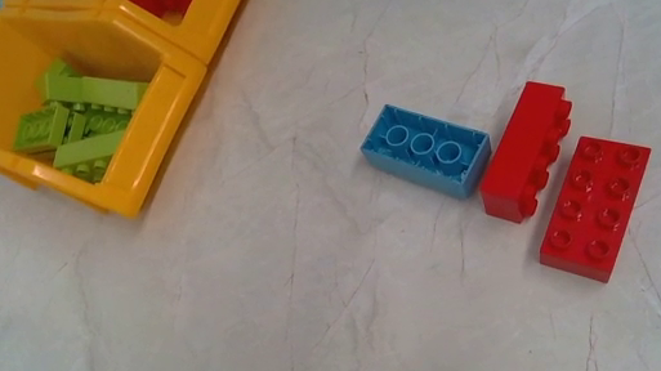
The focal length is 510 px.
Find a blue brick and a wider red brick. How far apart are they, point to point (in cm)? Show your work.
Blue brick: at (425, 150), depth: about 28.5 cm
Wider red brick: at (595, 206), depth: about 23.3 cm
Offset in the image plane: about 7.8 cm
Depth offset = 28.5 - 23.3 = 5.2 cm
Total distance = sqrt(offset in the image plane^2 + depth offset^2) = sqrt(7.8^2 + 5.2^2) = 9.4 cm
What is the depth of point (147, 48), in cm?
34.3
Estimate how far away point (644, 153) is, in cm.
23.3
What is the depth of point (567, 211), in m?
0.23
